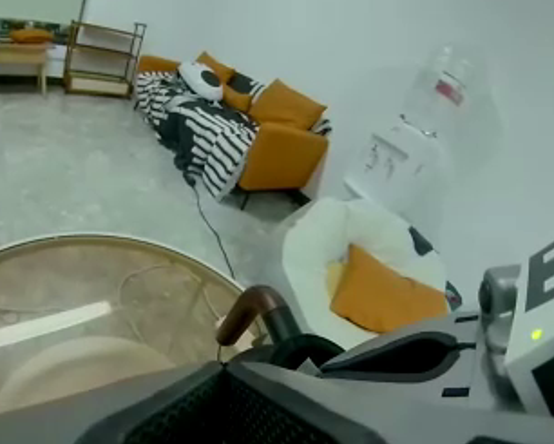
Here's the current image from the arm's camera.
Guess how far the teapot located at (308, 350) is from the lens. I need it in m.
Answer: About 0.19 m
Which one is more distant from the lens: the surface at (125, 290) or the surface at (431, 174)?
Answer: The surface at (431, 174)
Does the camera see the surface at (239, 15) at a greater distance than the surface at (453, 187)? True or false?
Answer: True
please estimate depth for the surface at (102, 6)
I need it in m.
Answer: About 1.93 m
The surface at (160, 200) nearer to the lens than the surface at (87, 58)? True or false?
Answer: True
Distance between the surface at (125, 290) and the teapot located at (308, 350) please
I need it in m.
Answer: About 0.37 m
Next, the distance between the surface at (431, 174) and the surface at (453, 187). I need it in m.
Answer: About 0.18 m
